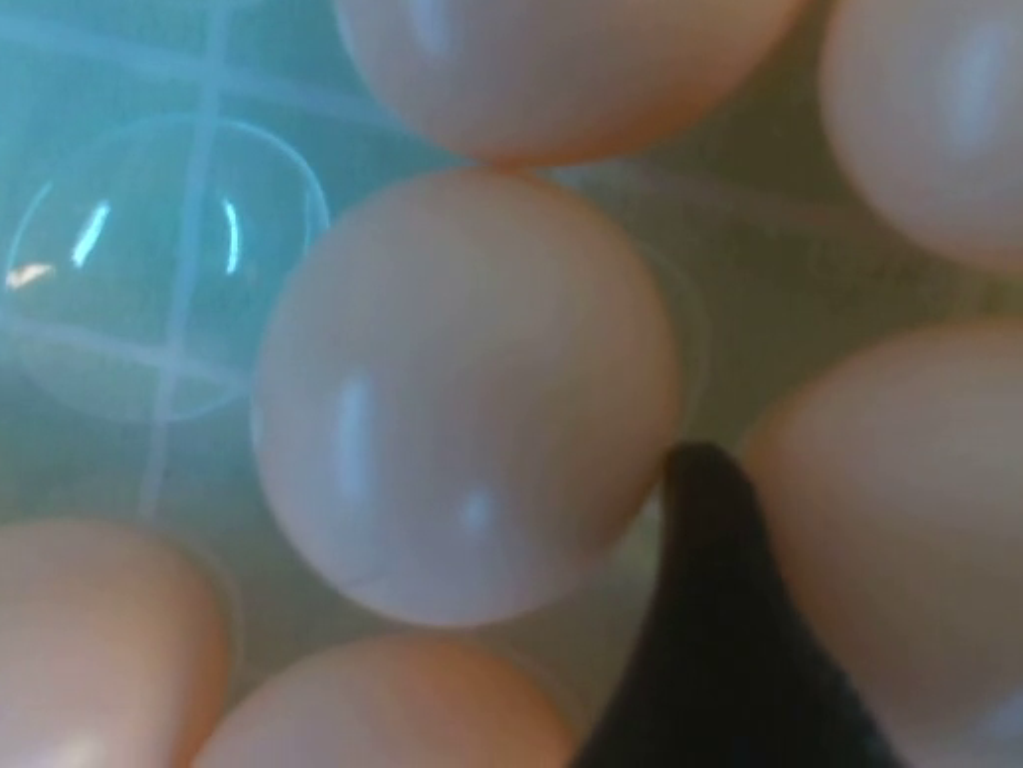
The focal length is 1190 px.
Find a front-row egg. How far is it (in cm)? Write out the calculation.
Position in the image: (394, 699)
Endpoints: (246, 701), (549, 701)
Apparent size = 549 - 246 = 303 px
Real size ≈ 3.5 cm
Depth = focal length × real size / apparent size = 1190 × 3.5 / 303 = 13.7 cm
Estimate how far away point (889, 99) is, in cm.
10.6
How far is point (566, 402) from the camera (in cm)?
11.2
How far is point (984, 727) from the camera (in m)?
0.10
